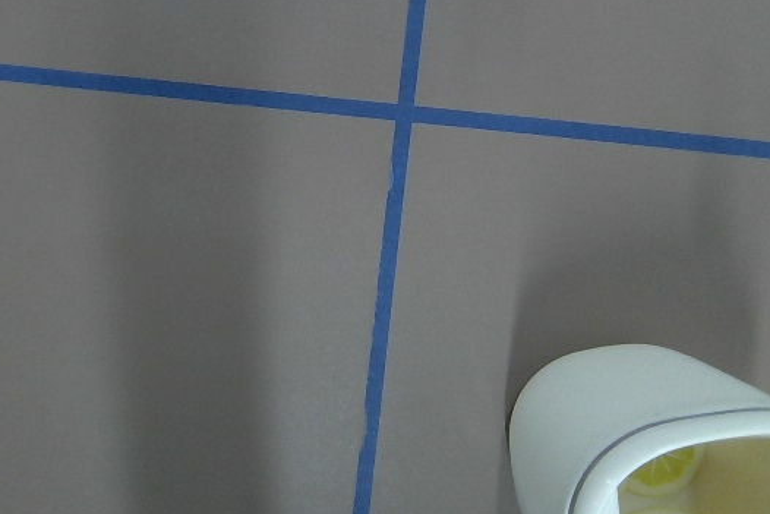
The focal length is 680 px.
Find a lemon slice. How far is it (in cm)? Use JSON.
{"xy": [665, 475], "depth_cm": 40.3}
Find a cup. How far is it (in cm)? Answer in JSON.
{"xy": [606, 409], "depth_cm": 31.5}
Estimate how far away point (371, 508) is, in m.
0.417
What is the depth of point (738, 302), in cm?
40.9
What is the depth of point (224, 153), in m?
0.408
